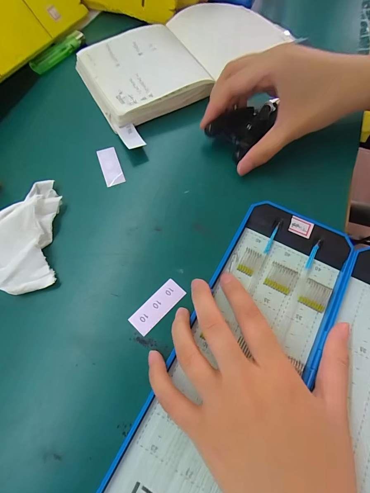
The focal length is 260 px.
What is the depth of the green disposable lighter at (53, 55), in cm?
32.1
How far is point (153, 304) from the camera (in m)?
0.20
